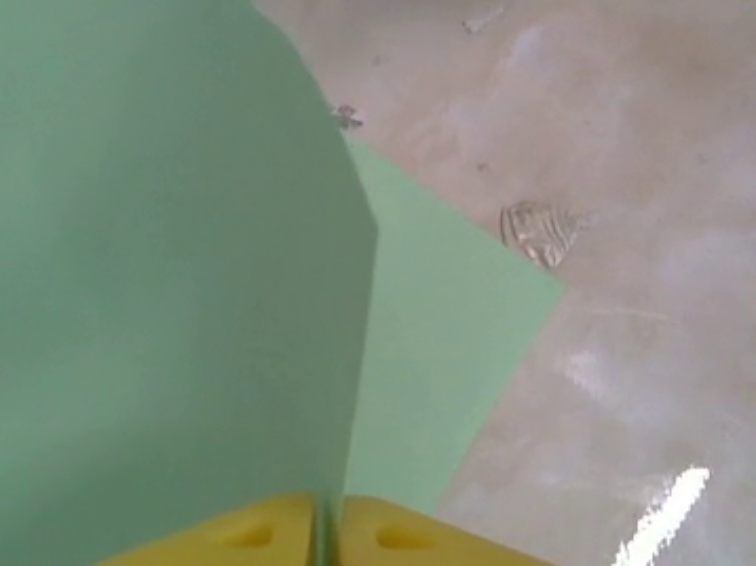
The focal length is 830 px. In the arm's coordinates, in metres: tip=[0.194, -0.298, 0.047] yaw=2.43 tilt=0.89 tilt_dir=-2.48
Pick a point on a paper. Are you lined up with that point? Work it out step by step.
Paper: at (17, 233)
Where the gripper would land, going straight down: (270, 549)
Gap right in the image: about -0.043 m
Gap up in the image: about 0.047 m
Image right, in the arm's axes = (cos(yaw), sin(yaw)) = (cos(2.43), sin(2.43)) = (-0.757, 0.653)
Image up, in the arm's axes = (-sin(yaw), cos(yaw)) = (-0.653, -0.757)
Move = gap right * image right + gap up * image up = -0.043 * (-0.757, 0.653) + 0.047 * (-0.653, -0.757) = (0.002, -0.064) m
New position = tip + move = (0.194, -0.298) + (0.002, -0.064) = (0.196, -0.362) m
Length of the move = sqrt(0.002^2 + (-0.064)^2) = 0.064 m
Lined up (within 0.02 m)? 0.064 >= 0.02, so no
